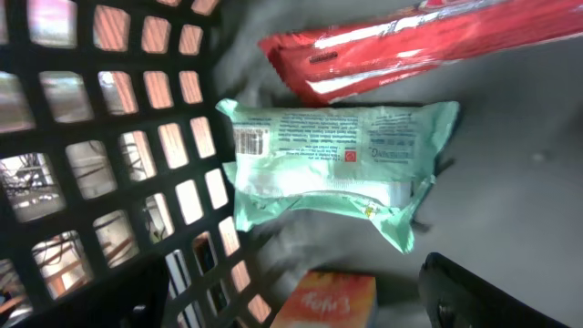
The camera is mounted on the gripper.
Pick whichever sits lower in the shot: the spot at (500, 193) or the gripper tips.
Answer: The gripper tips are lower in the shot.
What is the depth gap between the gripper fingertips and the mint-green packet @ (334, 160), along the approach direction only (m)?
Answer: Still 0.066 metres.
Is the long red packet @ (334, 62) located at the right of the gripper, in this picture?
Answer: yes
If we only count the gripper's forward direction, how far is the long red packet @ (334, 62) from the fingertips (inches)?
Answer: The long red packet @ (334, 62): 3.7 inches.
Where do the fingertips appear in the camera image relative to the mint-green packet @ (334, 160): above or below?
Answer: In the camera image, the fingertips are below the mint-green packet @ (334, 160).
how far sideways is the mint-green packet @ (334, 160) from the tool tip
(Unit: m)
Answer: Estimate: 0.022 metres right.
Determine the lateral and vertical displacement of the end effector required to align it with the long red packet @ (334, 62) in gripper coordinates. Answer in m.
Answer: It's 0.022 metres right and 0.052 metres up in the gripper's frame.
